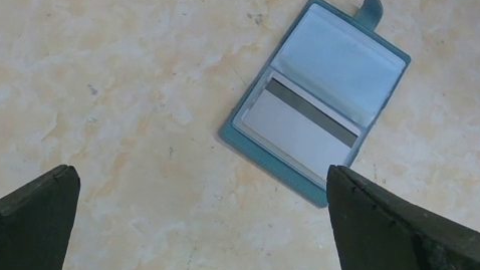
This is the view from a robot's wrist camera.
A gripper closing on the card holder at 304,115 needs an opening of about 10 centimeters.
